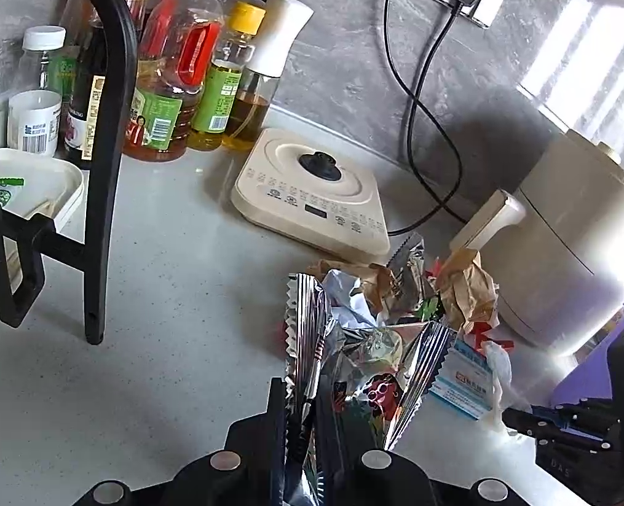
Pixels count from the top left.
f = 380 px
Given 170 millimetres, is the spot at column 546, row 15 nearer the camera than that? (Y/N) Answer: N
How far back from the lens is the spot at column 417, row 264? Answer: 31 centimetres
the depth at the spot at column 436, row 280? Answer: 29 centimetres
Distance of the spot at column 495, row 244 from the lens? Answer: 47 centimetres
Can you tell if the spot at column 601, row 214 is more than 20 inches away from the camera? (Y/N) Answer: N
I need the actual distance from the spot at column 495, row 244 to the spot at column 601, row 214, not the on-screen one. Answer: 16 centimetres
